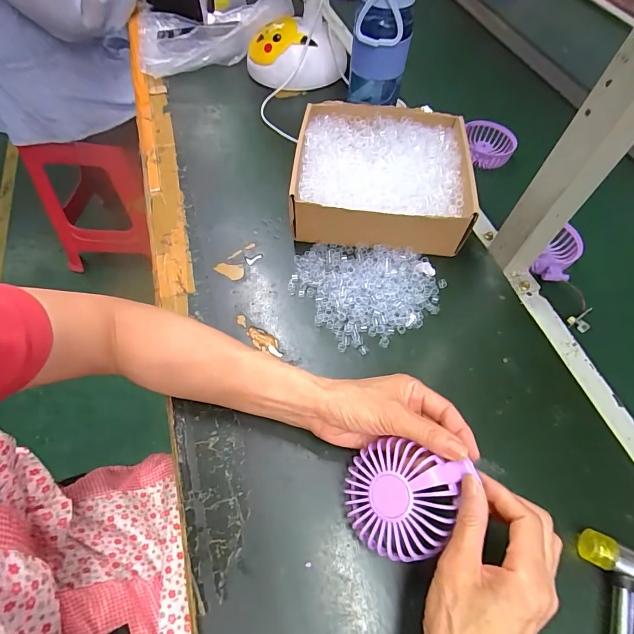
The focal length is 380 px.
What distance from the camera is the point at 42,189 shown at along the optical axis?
1025 millimetres

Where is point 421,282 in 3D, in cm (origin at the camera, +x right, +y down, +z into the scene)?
(12.0, -4.0, 44.2)

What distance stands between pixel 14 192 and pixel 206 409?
1628mm

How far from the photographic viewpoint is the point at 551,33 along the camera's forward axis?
1131mm

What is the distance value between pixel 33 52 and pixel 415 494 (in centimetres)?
105.6

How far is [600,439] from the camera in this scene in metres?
0.366

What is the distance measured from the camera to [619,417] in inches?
15.28

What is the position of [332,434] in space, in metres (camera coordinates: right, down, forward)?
(0.013, 0.098, 0.319)

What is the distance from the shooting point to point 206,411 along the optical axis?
36.5cm

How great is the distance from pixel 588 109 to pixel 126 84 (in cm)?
90.9

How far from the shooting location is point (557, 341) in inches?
17.16

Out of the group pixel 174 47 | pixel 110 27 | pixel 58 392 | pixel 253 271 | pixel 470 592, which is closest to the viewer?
pixel 470 592

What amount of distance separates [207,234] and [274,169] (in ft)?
0.495

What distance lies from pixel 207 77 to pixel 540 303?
2.123 ft

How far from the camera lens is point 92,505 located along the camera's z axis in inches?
14.29

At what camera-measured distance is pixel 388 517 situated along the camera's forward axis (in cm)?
28.0

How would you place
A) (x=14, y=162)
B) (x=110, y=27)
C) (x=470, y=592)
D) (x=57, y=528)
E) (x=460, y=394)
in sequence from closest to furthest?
(x=470, y=592), (x=57, y=528), (x=460, y=394), (x=110, y=27), (x=14, y=162)

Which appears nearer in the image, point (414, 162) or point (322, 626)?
point (322, 626)

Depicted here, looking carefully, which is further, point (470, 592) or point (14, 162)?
point (14, 162)

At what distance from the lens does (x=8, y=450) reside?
0.227m

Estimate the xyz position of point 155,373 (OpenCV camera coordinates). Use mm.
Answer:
(-142, 49, 337)

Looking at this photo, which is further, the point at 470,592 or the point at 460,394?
the point at 460,394

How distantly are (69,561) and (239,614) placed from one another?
0.167 meters
